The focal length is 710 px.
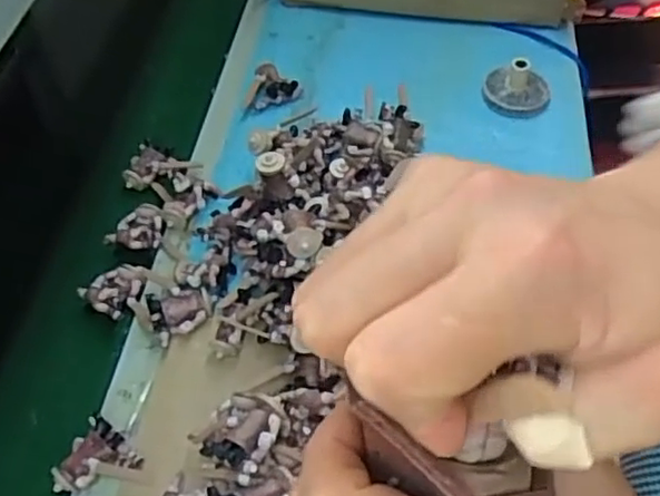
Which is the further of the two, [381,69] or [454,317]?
[381,69]

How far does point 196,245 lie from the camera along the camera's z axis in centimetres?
71.7

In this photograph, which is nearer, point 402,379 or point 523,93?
point 402,379

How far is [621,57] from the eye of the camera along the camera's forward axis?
129.8 centimetres

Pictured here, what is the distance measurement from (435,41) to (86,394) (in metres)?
0.61

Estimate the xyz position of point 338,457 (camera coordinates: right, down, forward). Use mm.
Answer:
(2, 50, 172)

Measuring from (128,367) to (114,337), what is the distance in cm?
3.7

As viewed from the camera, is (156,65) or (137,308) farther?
(156,65)

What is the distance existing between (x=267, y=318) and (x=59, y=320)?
0.703ft

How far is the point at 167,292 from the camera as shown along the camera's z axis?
0.67m

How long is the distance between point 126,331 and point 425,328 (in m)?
0.57

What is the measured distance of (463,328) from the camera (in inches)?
5.47

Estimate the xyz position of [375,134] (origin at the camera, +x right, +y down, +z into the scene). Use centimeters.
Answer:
(4.9, -12.1, 75.2)

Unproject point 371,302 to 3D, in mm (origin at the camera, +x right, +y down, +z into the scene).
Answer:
(9, 12, 152)

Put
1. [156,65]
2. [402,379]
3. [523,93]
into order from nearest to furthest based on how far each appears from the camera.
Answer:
[402,379] → [523,93] → [156,65]

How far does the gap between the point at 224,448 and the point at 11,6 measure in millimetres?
337

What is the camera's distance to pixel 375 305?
0.15 m

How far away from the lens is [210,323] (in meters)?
0.66

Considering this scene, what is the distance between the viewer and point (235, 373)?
0.63 meters

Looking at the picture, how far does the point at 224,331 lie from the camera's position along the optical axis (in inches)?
24.64

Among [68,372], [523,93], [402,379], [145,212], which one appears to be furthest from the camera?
[523,93]

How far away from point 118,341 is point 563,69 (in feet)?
1.98

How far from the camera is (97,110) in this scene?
1.24 m
